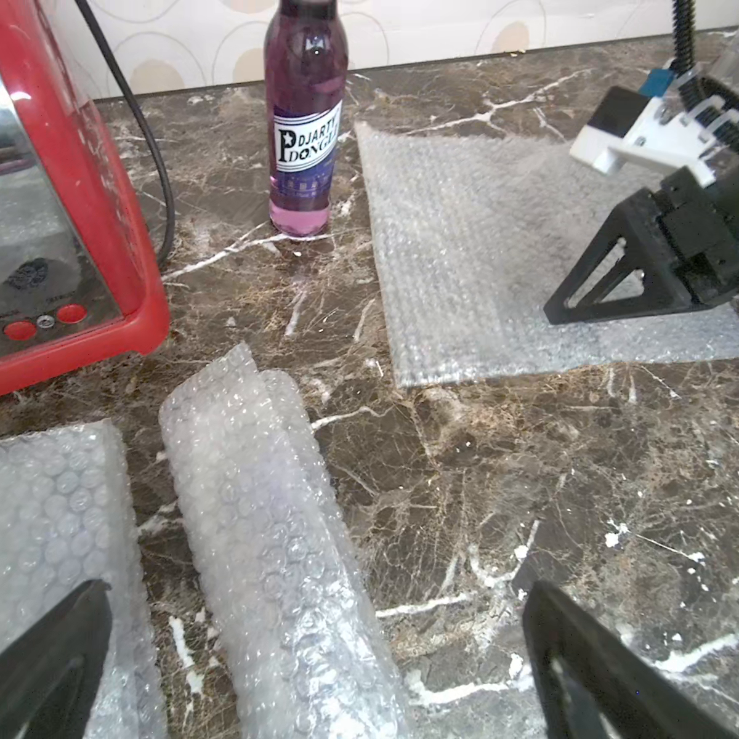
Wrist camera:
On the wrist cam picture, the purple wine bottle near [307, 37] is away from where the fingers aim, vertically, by 14.0 cm up.
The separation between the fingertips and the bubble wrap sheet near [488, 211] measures 38.4 cm.
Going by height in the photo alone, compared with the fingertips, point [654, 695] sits lower.
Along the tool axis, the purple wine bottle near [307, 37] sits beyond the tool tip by 22.8 cm.
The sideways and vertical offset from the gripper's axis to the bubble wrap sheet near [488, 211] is 16.2 cm to the right and 3.7 cm up.
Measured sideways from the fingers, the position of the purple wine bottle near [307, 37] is 0.5 cm to the left.
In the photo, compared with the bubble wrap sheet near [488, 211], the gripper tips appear lower.
